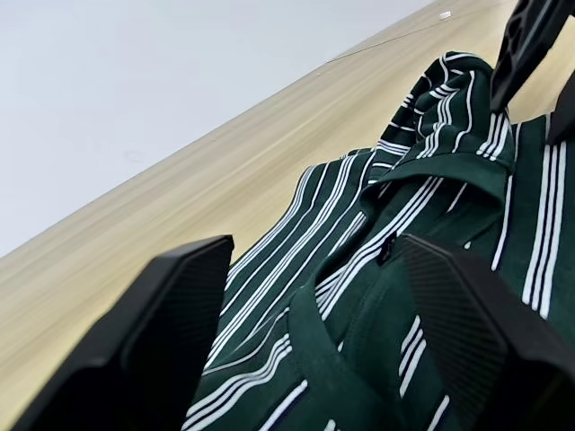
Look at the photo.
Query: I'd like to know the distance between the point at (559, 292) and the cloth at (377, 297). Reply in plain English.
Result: About 8.2 cm, straight-line.
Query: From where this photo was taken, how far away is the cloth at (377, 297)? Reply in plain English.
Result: Looks like 14.2 cm.
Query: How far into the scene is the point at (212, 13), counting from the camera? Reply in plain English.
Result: About 58.5 cm from the camera.
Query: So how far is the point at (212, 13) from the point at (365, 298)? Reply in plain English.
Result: Straight line: 70.2 cm.
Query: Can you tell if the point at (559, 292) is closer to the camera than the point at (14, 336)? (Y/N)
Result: Y.
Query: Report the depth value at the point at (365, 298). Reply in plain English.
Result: That's 14.9 cm.
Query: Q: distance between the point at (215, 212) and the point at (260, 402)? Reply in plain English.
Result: Around 24.8 cm.
